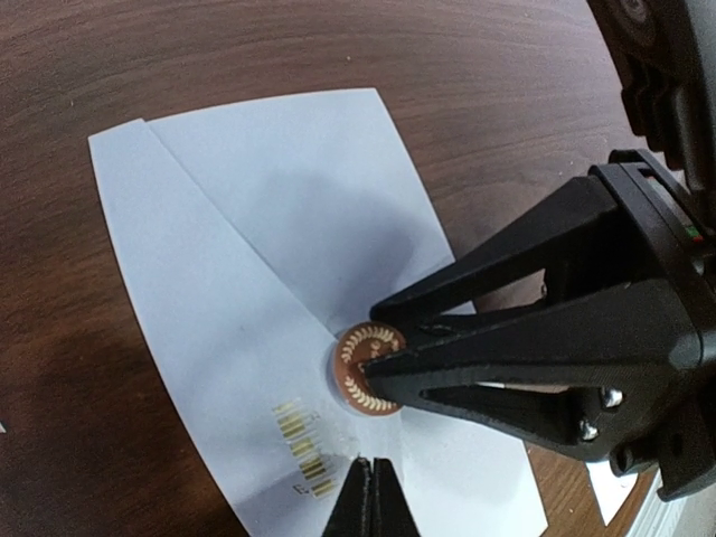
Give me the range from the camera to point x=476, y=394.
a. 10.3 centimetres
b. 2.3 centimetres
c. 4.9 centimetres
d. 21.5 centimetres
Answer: a. 10.3 centimetres
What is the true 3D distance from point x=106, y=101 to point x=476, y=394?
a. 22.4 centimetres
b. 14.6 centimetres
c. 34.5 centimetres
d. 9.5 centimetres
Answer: b. 14.6 centimetres
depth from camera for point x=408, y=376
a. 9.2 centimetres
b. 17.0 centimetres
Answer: a. 9.2 centimetres
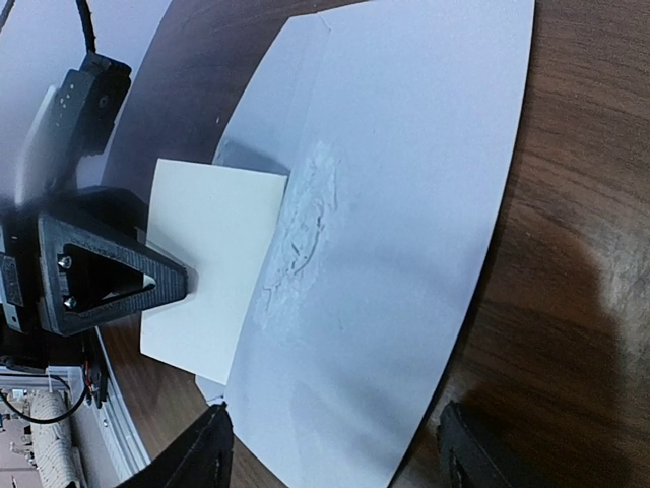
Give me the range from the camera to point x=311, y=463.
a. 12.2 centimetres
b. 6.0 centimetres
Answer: a. 12.2 centimetres
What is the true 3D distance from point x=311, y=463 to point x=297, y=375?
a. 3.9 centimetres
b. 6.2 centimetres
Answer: a. 3.9 centimetres
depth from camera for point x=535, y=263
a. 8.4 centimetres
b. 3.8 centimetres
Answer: a. 8.4 centimetres
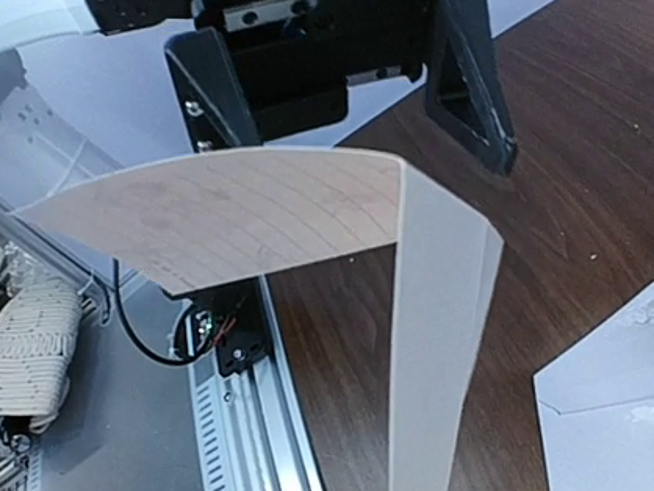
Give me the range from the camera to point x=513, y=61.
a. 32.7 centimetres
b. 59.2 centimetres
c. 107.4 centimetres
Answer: b. 59.2 centimetres
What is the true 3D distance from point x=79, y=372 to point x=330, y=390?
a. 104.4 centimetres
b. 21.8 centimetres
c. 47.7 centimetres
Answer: c. 47.7 centimetres
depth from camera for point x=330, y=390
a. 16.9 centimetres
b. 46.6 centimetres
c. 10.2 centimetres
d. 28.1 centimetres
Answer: b. 46.6 centimetres
